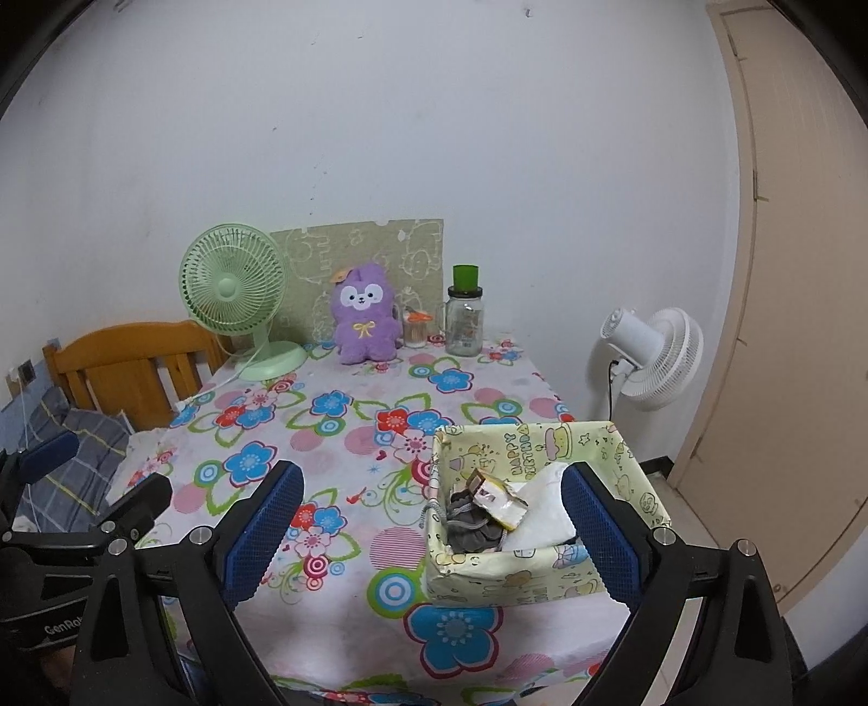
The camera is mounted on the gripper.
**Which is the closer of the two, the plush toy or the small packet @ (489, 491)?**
the small packet

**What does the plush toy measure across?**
13 centimetres

